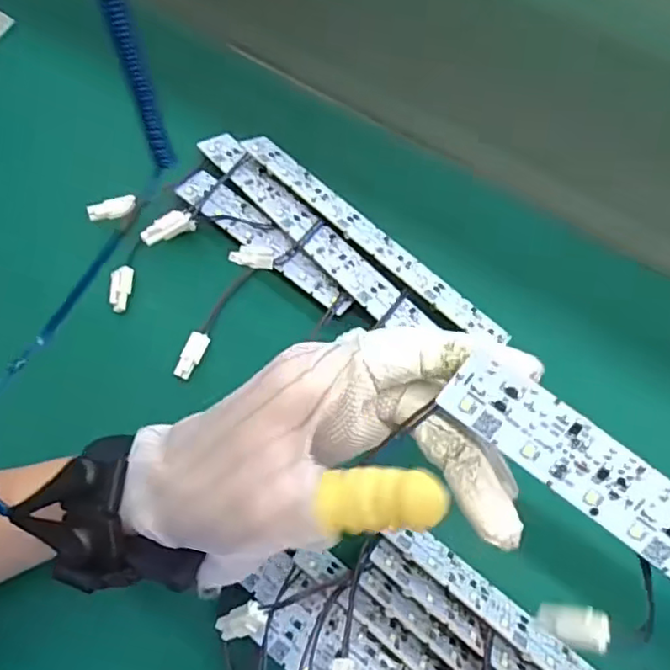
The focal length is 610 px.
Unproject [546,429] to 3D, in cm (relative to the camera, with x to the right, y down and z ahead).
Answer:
(6.6, 3.0, 19.4)

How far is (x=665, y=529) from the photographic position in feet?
0.628

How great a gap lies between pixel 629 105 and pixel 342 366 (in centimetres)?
44.0

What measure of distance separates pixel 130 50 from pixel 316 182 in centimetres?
15.4

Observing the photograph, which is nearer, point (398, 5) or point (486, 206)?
point (486, 206)

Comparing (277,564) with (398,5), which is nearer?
(277,564)

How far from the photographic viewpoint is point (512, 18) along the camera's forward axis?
0.519m

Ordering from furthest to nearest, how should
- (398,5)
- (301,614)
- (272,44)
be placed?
(398,5), (272,44), (301,614)

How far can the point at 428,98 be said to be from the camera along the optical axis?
52.6 cm

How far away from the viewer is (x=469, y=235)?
362mm

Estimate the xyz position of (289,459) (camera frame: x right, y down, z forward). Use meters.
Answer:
(-0.015, 0.040, 0.198)

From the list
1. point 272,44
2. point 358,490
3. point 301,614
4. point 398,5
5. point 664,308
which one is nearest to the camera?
point 358,490

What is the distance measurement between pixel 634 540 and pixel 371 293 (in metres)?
0.180

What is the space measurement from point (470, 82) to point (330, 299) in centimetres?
30.0

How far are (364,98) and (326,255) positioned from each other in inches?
8.99

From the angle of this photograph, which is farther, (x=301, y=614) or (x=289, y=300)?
(x=289, y=300)

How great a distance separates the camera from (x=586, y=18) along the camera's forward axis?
1.672 ft

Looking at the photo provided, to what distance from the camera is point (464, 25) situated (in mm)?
520

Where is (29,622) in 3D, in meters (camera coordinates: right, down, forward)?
(-0.151, 0.142, 0.304)

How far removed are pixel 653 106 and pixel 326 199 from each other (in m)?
0.320

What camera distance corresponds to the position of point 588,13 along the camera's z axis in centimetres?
50.8

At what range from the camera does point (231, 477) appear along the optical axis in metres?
0.199

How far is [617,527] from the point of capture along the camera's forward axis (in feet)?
0.634
